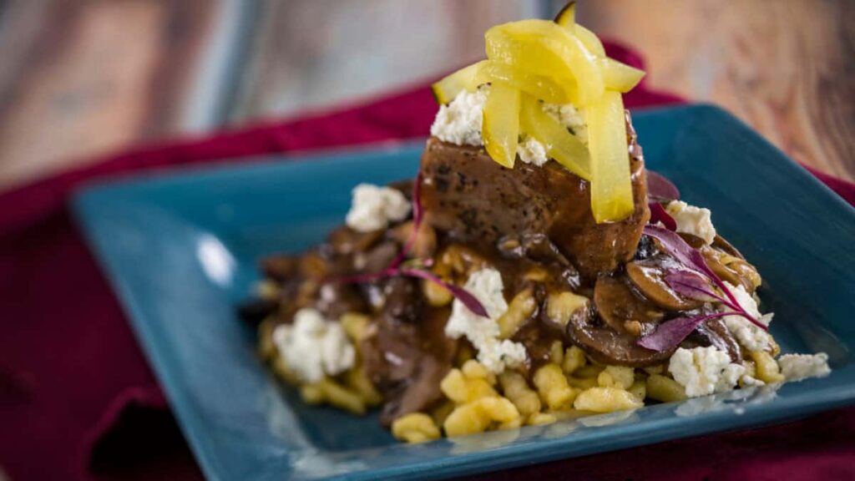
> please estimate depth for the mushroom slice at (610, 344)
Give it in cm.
Around 43.4 cm.
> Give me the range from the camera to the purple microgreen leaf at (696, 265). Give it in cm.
Around 41.3 cm.
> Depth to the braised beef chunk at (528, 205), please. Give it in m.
Around 0.457 m.
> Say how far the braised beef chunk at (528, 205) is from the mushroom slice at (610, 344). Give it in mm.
Around 54 mm.
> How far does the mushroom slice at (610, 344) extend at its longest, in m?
Around 0.031 m.
